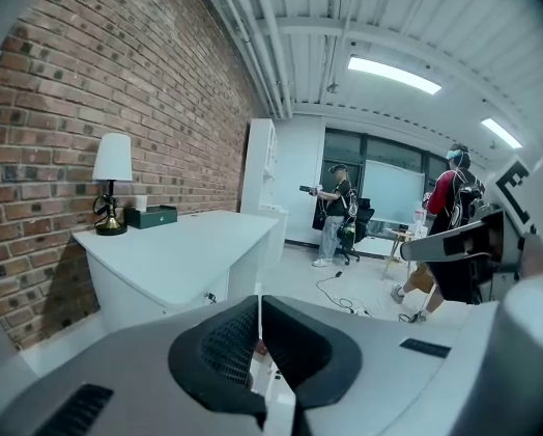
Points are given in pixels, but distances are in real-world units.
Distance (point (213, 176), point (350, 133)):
389 cm
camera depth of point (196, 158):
117 cm
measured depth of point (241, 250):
60 cm
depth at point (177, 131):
90 cm
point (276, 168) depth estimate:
353 cm
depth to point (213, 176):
151 cm
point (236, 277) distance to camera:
127 cm
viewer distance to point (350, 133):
364 cm
